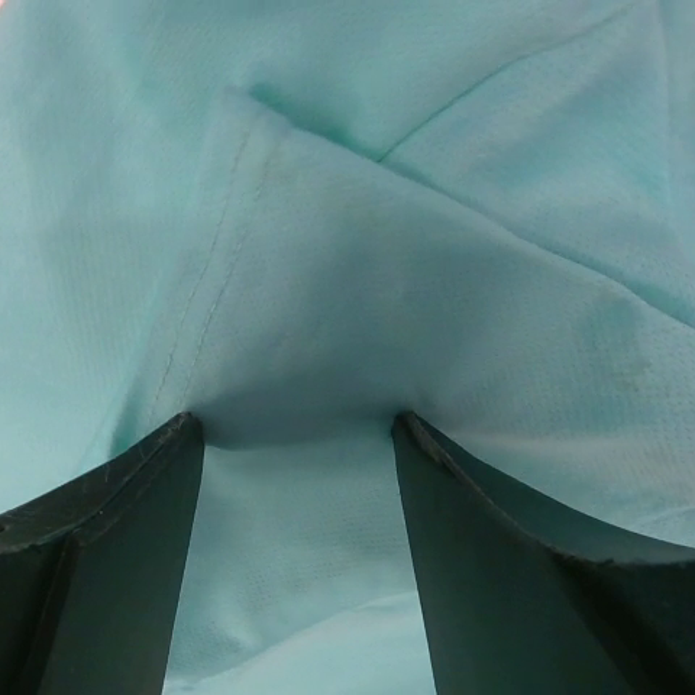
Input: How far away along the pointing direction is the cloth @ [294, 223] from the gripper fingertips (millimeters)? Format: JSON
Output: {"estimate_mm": 20}
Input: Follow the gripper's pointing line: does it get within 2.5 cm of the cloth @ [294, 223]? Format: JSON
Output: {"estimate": false}
